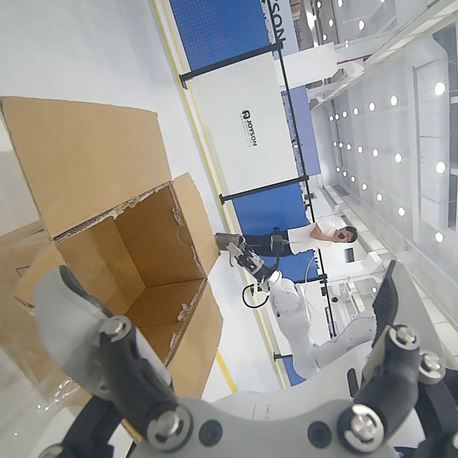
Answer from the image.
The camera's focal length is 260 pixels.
What's the length of the vector from the blue board @ column 217, row 15 to the white panel @ column 256, row 132, in cm?
=> Best guess: 115 centimetres.
Determine the physical width of the white panel. (in cm)
=> 92 centimetres or so.
